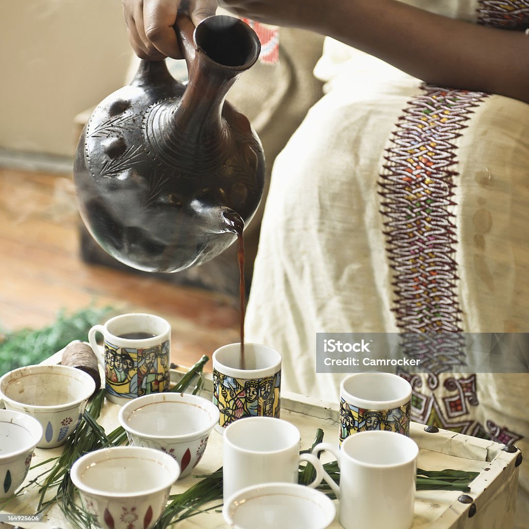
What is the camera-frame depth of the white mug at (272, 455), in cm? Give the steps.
Opposite edges: (222, 465), (321, 465)
True size across the line of sight ≈ 7.6 cm
Apparent size = 321 - 222 = 99 px
Focal length ≈ 1250 px
Distance from the camera = focal length × true size / apparent size = 1250 × 7.6 / 99 = 96.0 cm
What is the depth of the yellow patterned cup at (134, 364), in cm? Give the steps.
Opposite edges: (124, 314), (123, 403)
True size across the line of sight ≈ 8.1 cm
Apparent size = √((124 - 123)² + (403 - 314)²) = 89 px
Distance from the camera = focal length × true size / apparent size = 1250 × 8.1 / 89 = 113.8 cm
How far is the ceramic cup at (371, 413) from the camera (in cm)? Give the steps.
Opposite edges: (339, 409), (411, 409)
True size across the line of sight ≈ 6.0 cm
Apparent size = 411 - 339 = 72 px
Distance from the camera = focal length × true size / apparent size = 1250 × 6.0 / 72 = 104.2 cm
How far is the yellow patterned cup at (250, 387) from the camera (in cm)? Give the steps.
Opposite edges: (221, 346), (221, 432)
True size across the line of sight ≈ 7.4 cm
Apparent size = 432 - 346 = 86 px
Distance from the camera = focal length × true size / apparent size = 1250 × 7.4 / 86 = 107.6 cm
